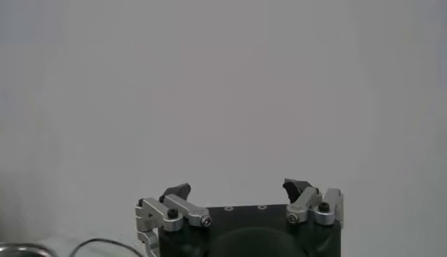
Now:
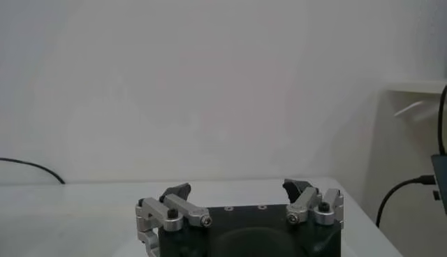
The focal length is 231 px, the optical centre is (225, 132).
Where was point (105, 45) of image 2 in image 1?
[209, 146]
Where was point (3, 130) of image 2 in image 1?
[108, 209]
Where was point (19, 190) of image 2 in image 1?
out of view
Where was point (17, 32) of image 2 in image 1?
[131, 124]
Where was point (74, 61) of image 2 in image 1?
[176, 157]
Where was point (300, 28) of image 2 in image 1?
out of view
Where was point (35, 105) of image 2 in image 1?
[135, 192]
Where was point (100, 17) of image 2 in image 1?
[207, 117]
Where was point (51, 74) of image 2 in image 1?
[153, 166]
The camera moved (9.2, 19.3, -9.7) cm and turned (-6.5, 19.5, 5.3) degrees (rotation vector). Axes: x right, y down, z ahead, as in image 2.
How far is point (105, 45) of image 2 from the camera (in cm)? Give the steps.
Match in image 1: (209, 146)
Lens distortion: small
Without the rotation = (209, 146) rotated by (6.5, -19.5, -5.3) degrees = (125, 125)
Parallax in y = 125 - 45 = 80 px
Pixels from centre = 125 - 132 = -7 px
Depth = (focal length × move down - pixels from centre × move ahead) / parallax = (231 × 19.3 - (-7) × (-9.7)) / 80 = (4458.3 - 67.9) / 80 = 4390.4 / 80 = 54.9 cm
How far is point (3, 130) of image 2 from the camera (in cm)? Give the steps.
Match in image 1: (108, 209)
Lens distortion: small
Without the rotation = (108, 209) rotated by (6.5, -19.5, -5.3) degrees = (1, 214)
Parallax in y = 214 - 130 = 84 px
Pixels from centre = 214 - 132 = 82 px
Depth = (focal length × move down - pixels from centre × move ahead) / parallax = (231 × 19.3 - 82 × (-9.7)) / 84 = (4458.3 - (-795.4)) / 84 = 5253.7 / 84 = 62.5 cm
